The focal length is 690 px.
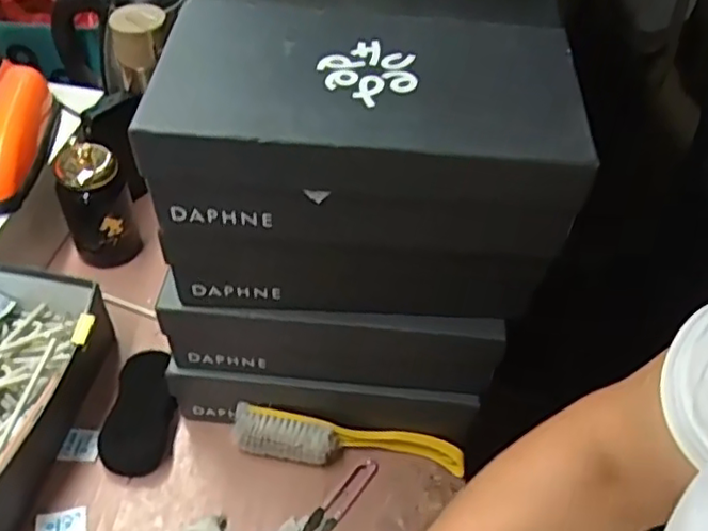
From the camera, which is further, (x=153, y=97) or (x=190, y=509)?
(x=190, y=509)

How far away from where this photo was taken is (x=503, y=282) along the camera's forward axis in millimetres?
532

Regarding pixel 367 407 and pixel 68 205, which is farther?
pixel 68 205

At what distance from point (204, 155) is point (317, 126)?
7.5 cm

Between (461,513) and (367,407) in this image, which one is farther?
(367,407)

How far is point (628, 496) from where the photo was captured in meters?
0.390

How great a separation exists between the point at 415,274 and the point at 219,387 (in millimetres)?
251

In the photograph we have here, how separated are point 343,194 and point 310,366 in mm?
226

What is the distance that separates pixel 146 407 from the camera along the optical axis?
2.293 ft

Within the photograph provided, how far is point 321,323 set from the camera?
588mm

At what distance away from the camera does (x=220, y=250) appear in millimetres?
521

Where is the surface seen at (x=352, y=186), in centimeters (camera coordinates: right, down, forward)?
(-0.1, -5.3, 45.8)

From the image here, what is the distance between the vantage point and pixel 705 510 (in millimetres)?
287

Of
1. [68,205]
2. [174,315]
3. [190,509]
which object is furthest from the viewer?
[68,205]

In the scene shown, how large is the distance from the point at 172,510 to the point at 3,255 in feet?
1.275

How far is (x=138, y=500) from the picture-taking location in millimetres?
668

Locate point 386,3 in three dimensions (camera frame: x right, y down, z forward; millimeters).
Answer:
(27, -217, 574)

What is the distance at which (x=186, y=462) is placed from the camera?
27.41 inches

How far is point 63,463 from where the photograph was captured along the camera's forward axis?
685 mm

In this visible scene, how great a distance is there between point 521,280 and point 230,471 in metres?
0.350

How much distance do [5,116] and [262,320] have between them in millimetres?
404

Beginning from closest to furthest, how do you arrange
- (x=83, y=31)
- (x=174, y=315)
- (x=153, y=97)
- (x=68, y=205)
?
(x=153, y=97) < (x=174, y=315) < (x=68, y=205) < (x=83, y=31)

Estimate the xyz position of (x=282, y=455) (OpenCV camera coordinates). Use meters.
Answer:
(-0.072, 0.189, 0.688)
